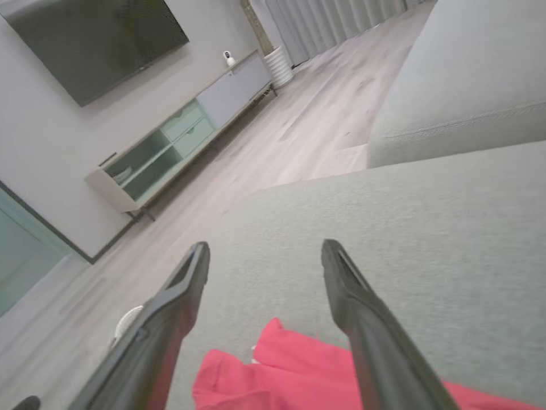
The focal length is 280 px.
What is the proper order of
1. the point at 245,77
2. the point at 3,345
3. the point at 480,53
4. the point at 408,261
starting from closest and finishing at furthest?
the point at 408,261 < the point at 480,53 < the point at 3,345 < the point at 245,77

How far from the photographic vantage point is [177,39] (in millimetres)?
2521

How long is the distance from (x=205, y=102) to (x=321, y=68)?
1333mm

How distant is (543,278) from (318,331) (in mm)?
151

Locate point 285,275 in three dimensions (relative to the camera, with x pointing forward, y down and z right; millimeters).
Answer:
(296, 76, 14)

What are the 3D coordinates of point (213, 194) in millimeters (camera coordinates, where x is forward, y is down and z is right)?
(1816, -67, -386)

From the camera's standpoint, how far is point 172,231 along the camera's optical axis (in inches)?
67.40

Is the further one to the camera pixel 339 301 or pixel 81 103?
pixel 81 103

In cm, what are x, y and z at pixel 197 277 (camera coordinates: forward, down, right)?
(8.8, 2.3, -2.4)

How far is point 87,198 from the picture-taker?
1.991 meters

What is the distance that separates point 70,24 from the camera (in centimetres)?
192.9

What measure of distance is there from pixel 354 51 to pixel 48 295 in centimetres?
347.9

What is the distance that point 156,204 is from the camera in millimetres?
2405

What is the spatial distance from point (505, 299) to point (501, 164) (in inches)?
6.16

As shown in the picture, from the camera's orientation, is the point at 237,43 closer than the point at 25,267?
No

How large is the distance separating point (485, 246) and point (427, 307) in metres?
0.064

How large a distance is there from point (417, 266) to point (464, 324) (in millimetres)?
57

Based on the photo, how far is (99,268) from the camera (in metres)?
1.926

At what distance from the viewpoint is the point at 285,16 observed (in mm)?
3674

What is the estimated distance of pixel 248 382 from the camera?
181mm

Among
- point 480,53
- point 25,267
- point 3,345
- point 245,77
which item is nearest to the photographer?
point 480,53

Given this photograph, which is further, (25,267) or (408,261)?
(25,267)

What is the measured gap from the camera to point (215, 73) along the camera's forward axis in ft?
9.444
